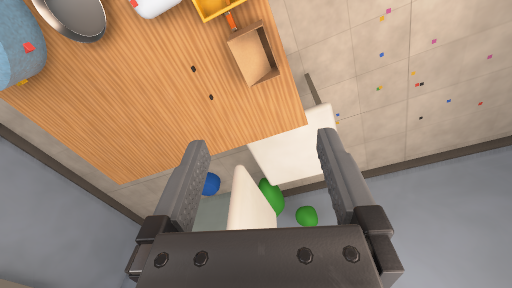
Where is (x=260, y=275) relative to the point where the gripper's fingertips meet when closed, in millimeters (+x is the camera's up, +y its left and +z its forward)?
(-37, 2, -73)

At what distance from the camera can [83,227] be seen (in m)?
2.071

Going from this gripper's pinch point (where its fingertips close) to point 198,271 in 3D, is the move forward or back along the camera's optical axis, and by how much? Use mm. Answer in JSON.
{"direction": "back", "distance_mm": 70}

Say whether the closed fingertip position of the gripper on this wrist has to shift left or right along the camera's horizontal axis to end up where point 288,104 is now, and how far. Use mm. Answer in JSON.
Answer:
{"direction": "right", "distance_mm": 114}

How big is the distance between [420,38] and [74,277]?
332.1cm

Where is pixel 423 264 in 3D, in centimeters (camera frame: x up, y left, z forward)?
(-80.4, -111.8, 136.9)

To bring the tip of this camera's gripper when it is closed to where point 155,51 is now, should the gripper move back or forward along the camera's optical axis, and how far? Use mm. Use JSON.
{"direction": "forward", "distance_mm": 500}

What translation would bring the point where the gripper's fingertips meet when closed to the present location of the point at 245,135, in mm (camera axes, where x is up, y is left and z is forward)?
(35, 46, 707)

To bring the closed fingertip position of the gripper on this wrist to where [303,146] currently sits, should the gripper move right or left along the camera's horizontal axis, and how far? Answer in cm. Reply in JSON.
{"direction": "right", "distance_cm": 26.6}

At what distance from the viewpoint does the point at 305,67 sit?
53.85 inches

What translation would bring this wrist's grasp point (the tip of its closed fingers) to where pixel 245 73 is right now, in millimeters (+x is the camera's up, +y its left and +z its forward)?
(203, 33, 461)

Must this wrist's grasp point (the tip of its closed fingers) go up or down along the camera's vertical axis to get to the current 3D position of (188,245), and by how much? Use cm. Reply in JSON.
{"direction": "down", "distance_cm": 3.3}

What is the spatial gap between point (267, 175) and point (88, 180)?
2.072 meters

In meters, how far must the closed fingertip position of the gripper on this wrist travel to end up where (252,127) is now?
0.683

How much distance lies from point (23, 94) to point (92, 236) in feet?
6.510

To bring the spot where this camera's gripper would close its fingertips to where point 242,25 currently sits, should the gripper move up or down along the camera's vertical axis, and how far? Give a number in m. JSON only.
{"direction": "up", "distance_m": 0.335}

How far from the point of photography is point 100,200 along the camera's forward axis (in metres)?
2.296

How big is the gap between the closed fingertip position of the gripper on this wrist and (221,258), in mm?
78

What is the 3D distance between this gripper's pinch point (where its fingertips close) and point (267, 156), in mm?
1092

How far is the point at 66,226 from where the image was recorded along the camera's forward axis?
1.946 m
